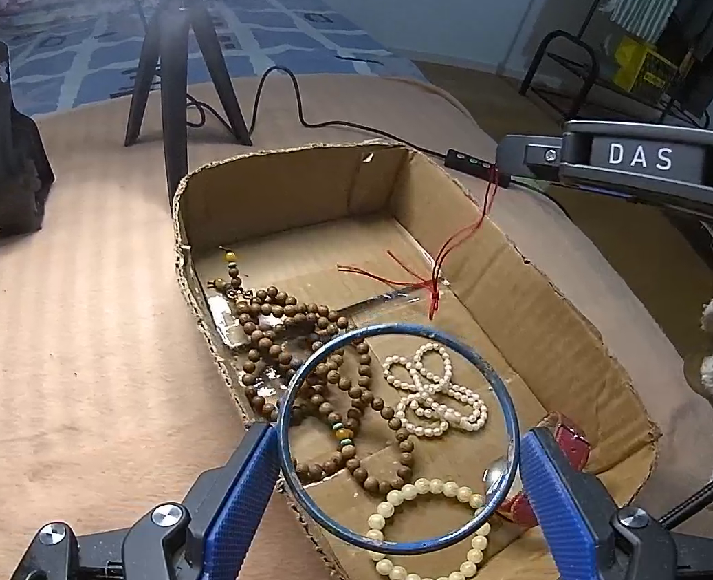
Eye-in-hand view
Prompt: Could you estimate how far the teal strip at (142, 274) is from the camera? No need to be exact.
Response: This image doesn't seem to have a teal strip in it.

Prompt: Point to a cardboard box, then give the depth in cm.
Response: (575, 329), 21 cm

Prompt: Could you estimate how far the spot at (100, 435) is from the camera? No need to be exact.
Response: Somewhere near 18 cm.

